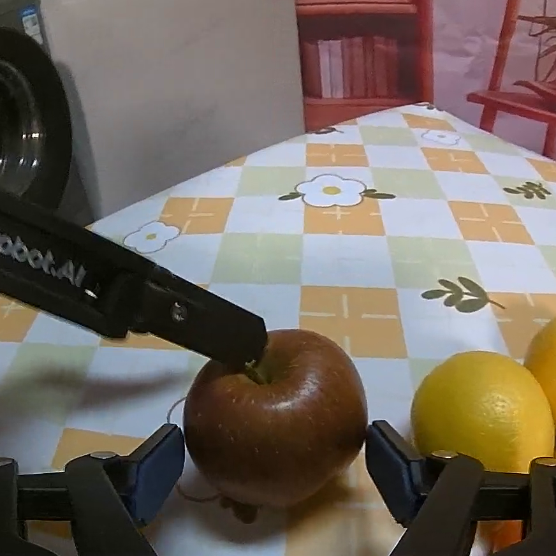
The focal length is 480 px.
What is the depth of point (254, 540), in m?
0.17
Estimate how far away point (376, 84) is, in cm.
68.6
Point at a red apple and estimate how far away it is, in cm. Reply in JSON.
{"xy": [270, 434], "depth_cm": 12.3}
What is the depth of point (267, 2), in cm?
86.5
